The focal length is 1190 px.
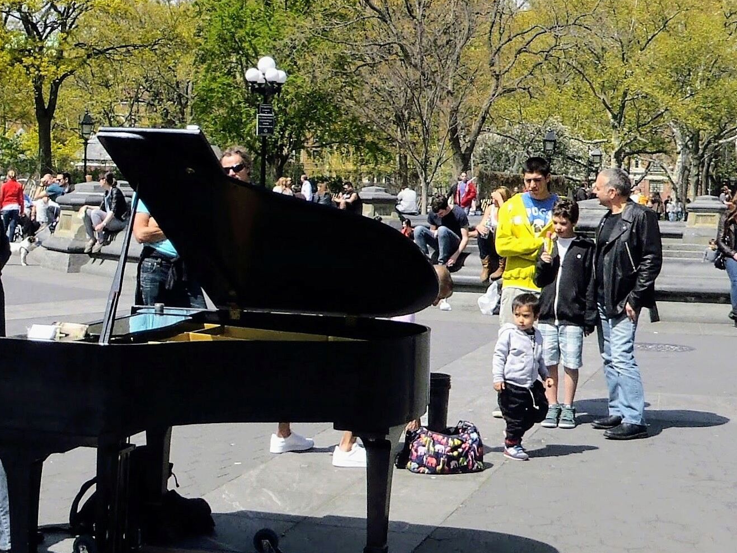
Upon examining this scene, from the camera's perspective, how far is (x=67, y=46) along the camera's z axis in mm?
47105

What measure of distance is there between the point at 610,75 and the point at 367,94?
54.7 ft

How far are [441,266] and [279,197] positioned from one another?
2.02 meters

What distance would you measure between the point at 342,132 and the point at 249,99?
13.8 ft

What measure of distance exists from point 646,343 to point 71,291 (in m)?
8.85

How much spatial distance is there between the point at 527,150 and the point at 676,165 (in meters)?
10.7

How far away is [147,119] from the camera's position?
201 feet

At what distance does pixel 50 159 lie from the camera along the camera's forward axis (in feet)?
165

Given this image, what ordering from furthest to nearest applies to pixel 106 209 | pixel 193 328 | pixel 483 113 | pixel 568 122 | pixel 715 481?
pixel 568 122 > pixel 483 113 > pixel 106 209 > pixel 715 481 > pixel 193 328

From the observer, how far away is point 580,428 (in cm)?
908

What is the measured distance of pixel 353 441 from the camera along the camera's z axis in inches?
303

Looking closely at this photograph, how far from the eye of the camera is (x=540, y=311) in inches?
342

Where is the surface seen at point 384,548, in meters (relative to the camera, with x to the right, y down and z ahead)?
(0.08, 1.24, 5.50)

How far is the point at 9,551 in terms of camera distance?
17.5 ft

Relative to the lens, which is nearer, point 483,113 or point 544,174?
point 544,174

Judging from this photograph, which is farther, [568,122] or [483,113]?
[568,122]

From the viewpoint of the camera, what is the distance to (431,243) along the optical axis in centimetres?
2005

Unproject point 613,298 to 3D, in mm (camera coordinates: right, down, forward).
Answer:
(1733, 153, 8388)

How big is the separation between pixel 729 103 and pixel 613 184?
48.8 metres

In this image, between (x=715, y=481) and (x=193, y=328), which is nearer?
(x=193, y=328)

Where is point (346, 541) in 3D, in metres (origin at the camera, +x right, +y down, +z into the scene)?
(-0.11, 1.35, 6.18)

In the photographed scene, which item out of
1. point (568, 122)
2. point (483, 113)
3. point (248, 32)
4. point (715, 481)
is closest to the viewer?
point (715, 481)

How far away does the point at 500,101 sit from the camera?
50685 mm
